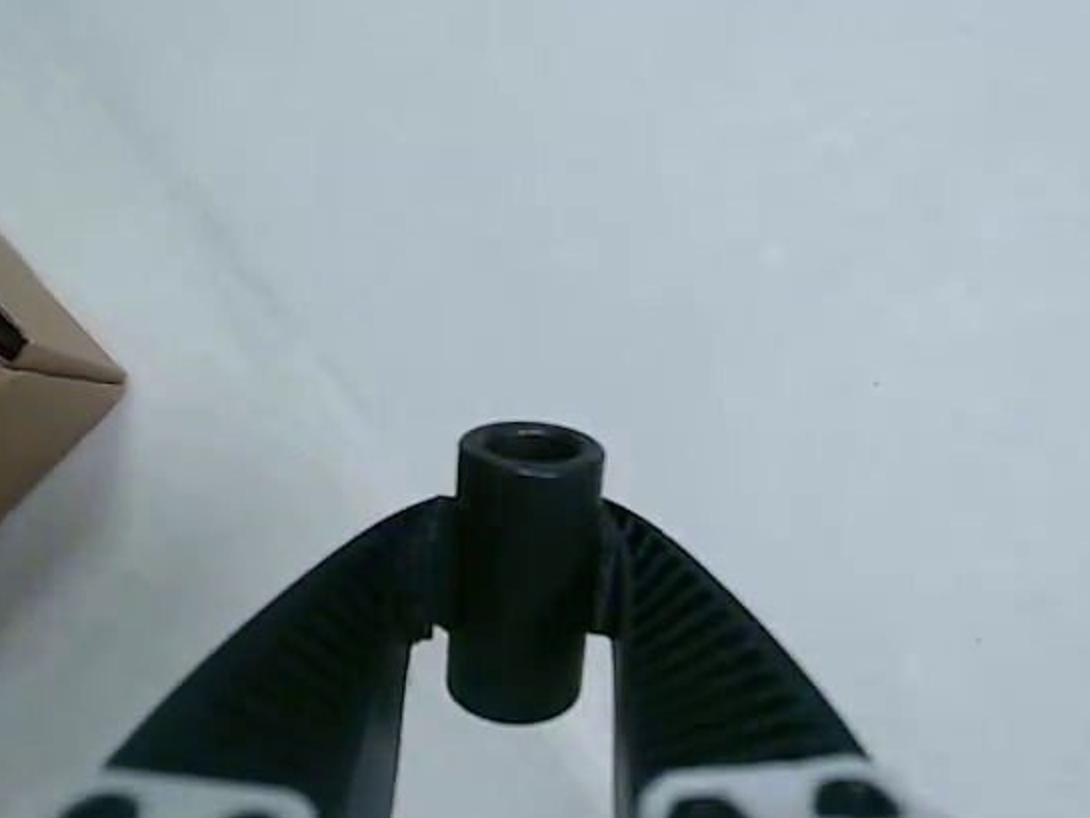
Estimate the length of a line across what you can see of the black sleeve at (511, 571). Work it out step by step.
Physical span ≈ 2.1 cm
Edges: (453, 565), (598, 581)
Span in the image = sqrt((598 - 453)^2 + (581 - 565)^2) = 146 px
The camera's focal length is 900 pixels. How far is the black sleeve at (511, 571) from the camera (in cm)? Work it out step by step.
Depth = focal length * physical span / span in the image = 900 * 2.1 / 146 = 12.9 cm
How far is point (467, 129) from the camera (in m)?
0.307
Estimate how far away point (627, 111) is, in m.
0.304
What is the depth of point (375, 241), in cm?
30.6
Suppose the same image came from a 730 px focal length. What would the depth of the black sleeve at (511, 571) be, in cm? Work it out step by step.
Depth = focal length * physical span / span in the image = 730 * 2.1 / 146 = 10.5 cm
